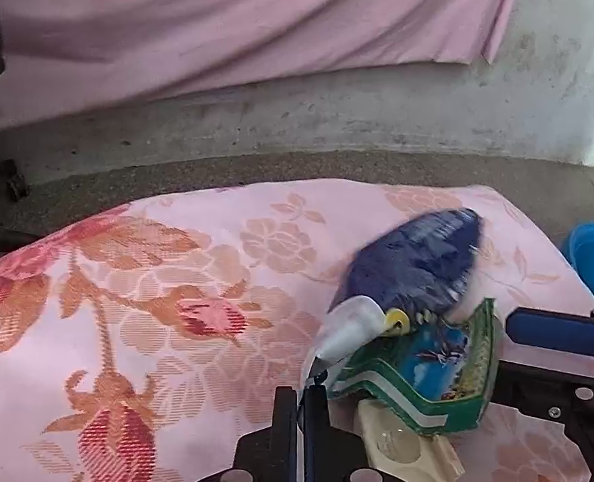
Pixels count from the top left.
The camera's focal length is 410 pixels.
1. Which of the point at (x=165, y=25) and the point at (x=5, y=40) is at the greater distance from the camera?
The point at (x=165, y=25).
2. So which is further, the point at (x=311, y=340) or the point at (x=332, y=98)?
The point at (x=332, y=98).
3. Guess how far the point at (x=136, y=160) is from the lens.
39.4in.
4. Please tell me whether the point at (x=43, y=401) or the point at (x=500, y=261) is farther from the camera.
The point at (x=500, y=261).
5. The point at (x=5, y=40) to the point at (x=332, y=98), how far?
33.1in.
